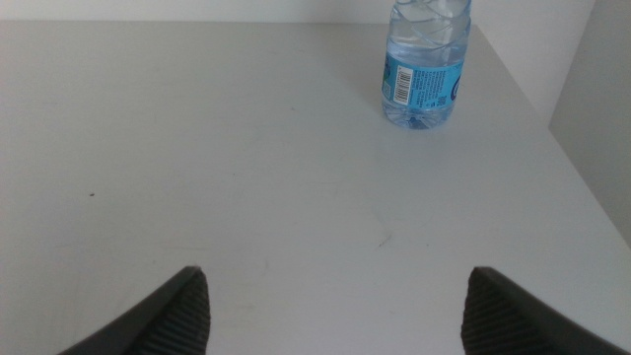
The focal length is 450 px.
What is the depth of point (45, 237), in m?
0.296
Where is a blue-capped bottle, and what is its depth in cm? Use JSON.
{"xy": [430, 23], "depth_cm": 33.9}
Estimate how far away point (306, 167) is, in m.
0.356
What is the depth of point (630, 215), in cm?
49.2
